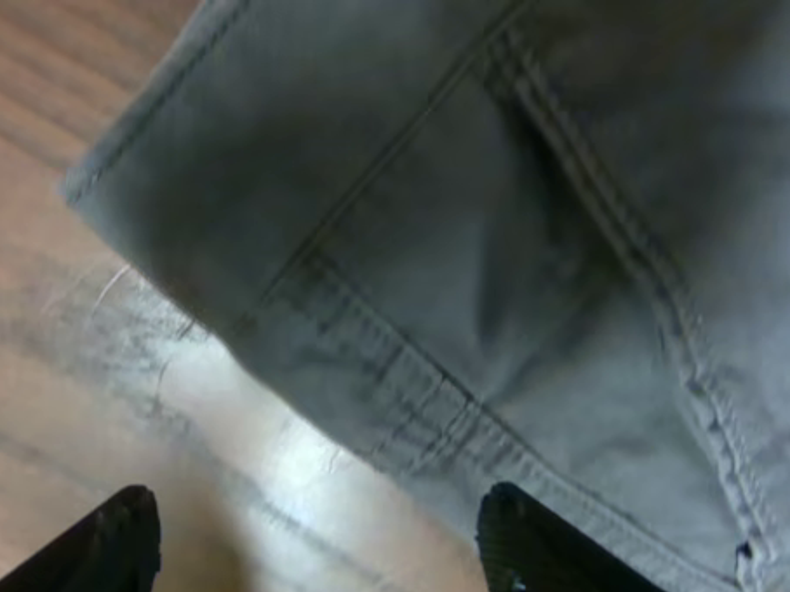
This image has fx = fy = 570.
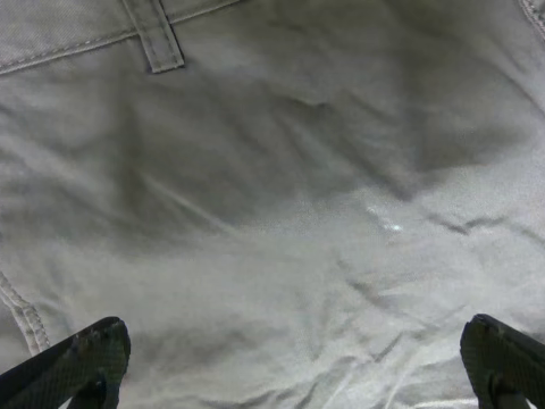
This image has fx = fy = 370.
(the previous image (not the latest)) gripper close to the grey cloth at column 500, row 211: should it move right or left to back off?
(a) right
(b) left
(b)

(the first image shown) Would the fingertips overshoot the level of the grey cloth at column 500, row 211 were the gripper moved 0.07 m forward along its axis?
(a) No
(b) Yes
(b)

